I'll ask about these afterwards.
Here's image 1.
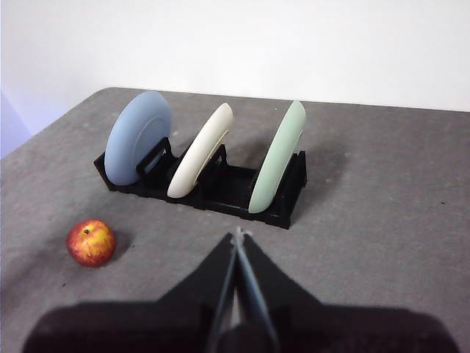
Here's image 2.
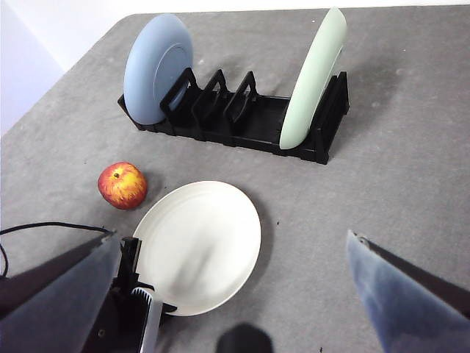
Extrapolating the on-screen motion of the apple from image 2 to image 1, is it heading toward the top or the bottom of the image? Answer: the bottom
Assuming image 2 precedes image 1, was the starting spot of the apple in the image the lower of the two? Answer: no
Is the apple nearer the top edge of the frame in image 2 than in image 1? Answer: yes
